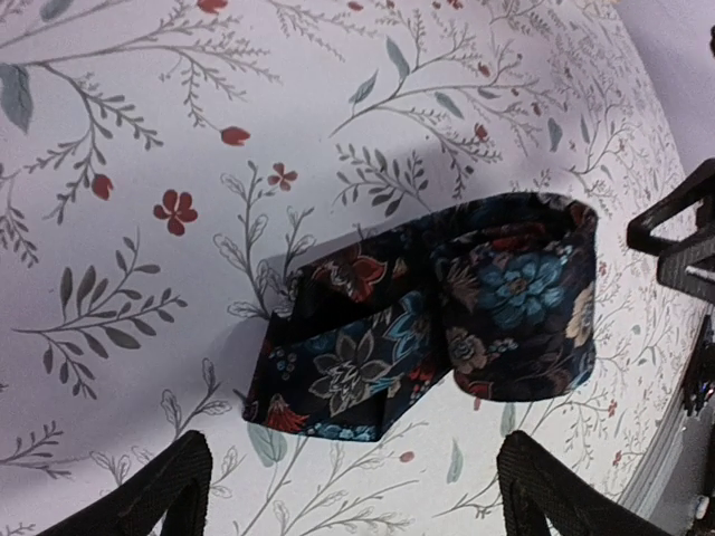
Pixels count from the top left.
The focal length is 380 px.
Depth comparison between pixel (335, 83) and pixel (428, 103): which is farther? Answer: pixel (428, 103)
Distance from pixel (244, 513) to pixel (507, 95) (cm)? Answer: 28.4 cm
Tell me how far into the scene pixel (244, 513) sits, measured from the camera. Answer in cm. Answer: 12.8 cm
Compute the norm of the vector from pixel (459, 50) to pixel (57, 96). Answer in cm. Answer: 22.6 cm
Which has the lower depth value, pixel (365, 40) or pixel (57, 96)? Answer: pixel (57, 96)
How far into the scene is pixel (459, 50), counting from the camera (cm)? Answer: 21.5 cm
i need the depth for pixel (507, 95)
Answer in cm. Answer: 23.1 cm
